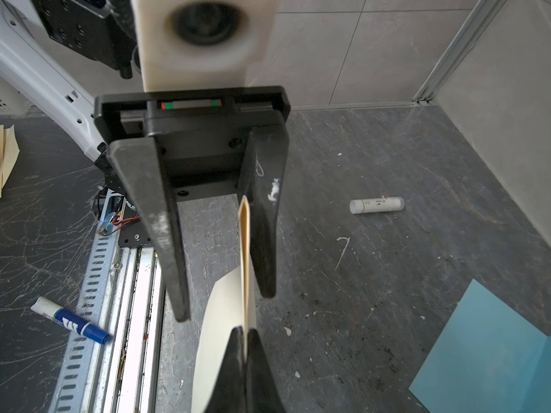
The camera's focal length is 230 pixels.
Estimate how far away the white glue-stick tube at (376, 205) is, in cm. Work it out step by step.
Physical size: about 10.6 cm
Opposite edges: (349, 207), (404, 203)
Size in the image = sqrt((404 - 349)^2 + (207 - 203)^2) = 55 px
Distance from the camera = focal length * physical size / size in the image = 230 * 10.6 / 55 = 44.3 cm
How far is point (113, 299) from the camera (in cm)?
37.4
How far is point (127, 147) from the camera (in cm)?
10.8
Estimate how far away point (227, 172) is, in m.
0.158
